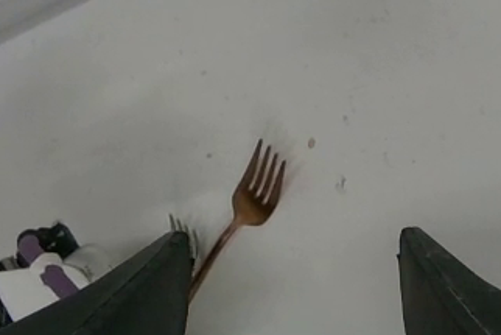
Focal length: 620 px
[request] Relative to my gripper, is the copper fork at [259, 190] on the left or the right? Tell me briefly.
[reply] The copper fork at [259, 190]? left.
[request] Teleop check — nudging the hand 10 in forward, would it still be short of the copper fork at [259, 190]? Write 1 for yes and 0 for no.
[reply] 0
